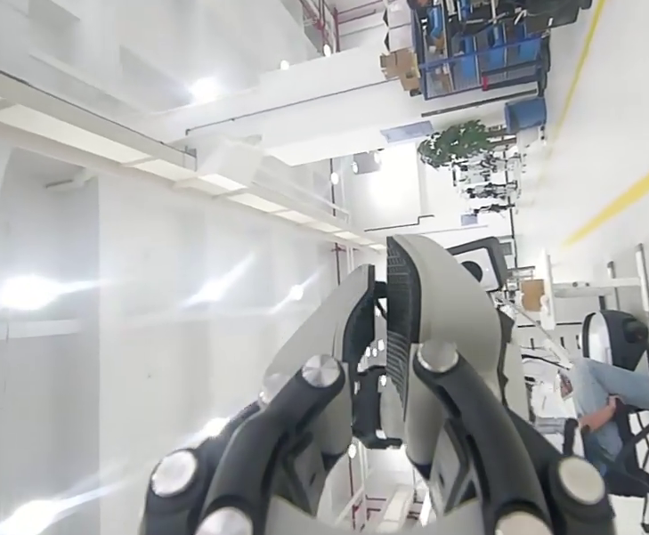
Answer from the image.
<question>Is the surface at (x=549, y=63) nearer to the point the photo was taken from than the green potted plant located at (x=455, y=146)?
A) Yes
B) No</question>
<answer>A) Yes</answer>
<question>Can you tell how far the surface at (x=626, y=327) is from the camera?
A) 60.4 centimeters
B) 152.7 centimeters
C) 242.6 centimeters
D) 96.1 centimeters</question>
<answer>C) 242.6 centimeters</answer>
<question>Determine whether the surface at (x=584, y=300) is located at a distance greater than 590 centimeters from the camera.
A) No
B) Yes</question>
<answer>A) No</answer>
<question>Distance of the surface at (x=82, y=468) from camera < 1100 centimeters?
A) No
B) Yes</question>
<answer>B) Yes</answer>
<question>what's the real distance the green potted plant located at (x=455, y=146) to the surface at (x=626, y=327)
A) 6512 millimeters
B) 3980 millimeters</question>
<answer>B) 3980 millimeters</answer>
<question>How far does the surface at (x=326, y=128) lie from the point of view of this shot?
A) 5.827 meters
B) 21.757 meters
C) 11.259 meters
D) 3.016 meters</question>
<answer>A) 5.827 meters</answer>
